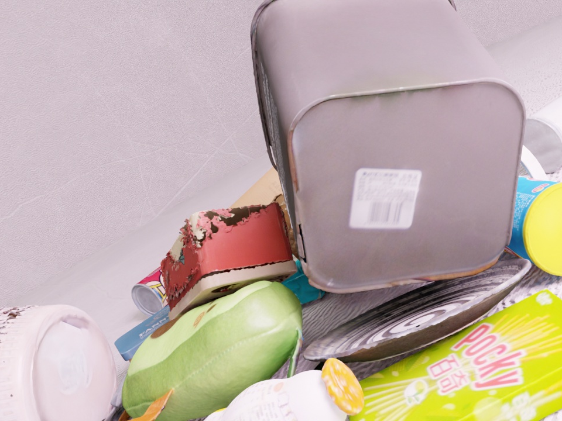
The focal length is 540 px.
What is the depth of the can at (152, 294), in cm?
88.4
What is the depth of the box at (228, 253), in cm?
50.7
